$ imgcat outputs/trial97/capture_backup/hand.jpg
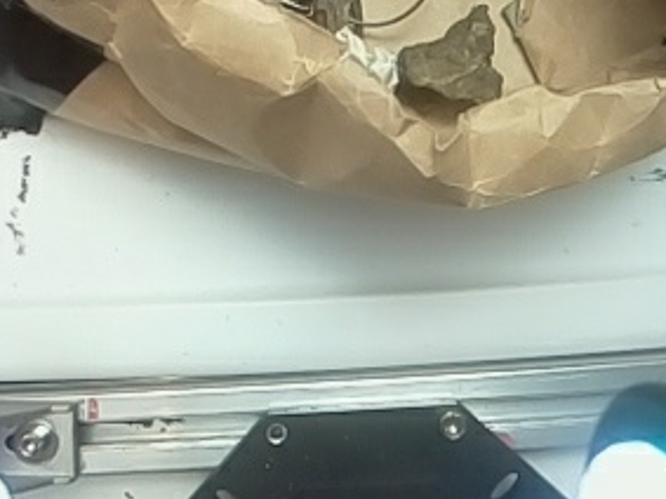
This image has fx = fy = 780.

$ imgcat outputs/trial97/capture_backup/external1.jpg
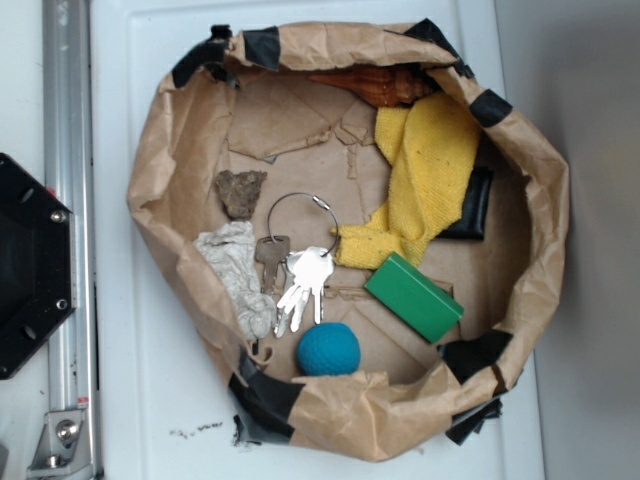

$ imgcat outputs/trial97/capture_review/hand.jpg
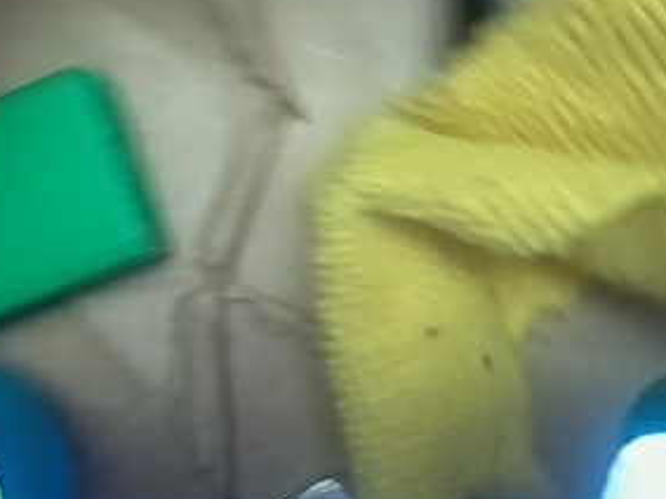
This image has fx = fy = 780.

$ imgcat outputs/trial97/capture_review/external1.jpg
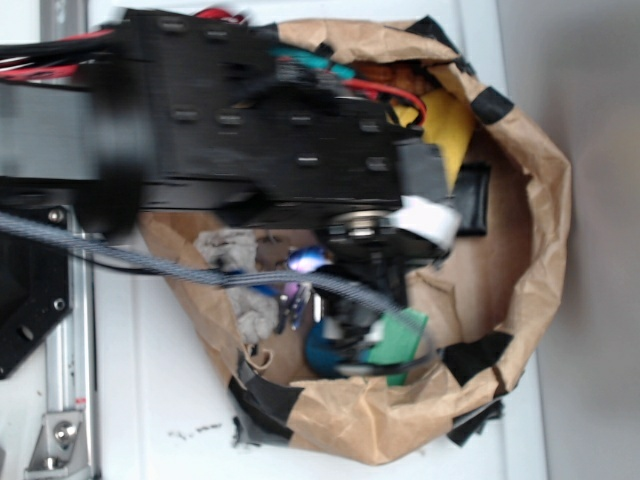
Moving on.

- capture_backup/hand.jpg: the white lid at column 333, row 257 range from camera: 28 cm.
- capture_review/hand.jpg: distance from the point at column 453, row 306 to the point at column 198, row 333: 4 cm.
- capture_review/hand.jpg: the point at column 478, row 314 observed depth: 11 cm.
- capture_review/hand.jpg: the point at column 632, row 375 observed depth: 12 cm.
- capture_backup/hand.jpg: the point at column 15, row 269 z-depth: 28 cm.
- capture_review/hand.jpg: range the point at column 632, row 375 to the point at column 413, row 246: 4 cm.
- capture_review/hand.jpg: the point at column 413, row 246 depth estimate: 11 cm.
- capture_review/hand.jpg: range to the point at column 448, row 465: 11 cm.
